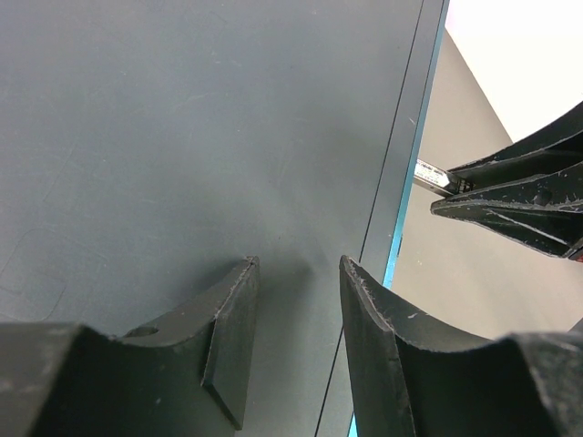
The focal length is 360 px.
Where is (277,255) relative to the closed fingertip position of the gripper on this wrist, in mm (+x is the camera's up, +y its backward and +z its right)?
(3, -11, -9)

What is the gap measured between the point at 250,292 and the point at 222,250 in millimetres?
33

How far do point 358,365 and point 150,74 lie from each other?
14.4cm

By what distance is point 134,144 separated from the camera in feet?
0.482

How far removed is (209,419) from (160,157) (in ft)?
0.358

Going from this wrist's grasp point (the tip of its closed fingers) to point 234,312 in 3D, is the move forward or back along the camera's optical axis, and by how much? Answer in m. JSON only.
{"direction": "back", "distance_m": 0.051}

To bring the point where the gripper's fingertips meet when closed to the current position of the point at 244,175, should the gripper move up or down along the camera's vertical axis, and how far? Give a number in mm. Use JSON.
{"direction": "up", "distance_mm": 39}

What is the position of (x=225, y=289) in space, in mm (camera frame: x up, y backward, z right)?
(-21, -106, -21)

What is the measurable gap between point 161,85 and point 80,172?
0.052m

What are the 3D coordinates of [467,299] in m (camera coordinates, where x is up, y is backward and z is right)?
(-0.130, -0.567, 0.275)

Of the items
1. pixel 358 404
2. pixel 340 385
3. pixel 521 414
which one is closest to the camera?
pixel 521 414

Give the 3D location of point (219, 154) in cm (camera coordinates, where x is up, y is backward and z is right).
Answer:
(2.9, -16.0, -3.4)

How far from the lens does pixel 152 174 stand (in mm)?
147

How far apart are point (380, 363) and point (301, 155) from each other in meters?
0.119

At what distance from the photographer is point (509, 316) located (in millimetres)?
589

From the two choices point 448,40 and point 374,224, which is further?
point 448,40

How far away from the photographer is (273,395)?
14.7 centimetres

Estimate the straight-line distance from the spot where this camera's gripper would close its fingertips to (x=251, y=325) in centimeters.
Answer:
3.3

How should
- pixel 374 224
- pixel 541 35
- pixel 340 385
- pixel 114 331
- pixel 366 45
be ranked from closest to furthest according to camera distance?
1. pixel 114 331
2. pixel 340 385
3. pixel 374 224
4. pixel 366 45
5. pixel 541 35

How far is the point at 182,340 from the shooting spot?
0.066 m

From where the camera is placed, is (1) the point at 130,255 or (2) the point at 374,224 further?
(2) the point at 374,224

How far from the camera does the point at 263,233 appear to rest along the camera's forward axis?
16.0 centimetres

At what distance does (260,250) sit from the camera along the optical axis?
0.158 m

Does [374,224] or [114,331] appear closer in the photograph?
[114,331]

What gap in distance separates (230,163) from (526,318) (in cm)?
64.2

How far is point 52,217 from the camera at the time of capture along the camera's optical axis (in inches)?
5.14

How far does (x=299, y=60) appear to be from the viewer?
0.187m
